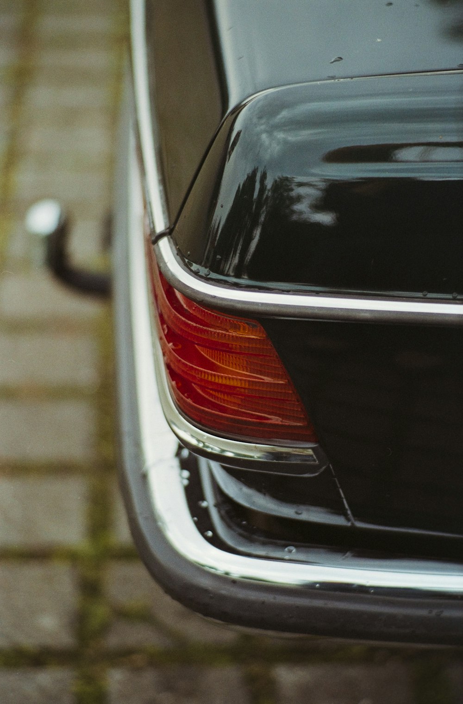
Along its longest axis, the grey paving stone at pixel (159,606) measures 20 cm.
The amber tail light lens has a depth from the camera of 108 cm.
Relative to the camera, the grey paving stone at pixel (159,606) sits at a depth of 147 cm.
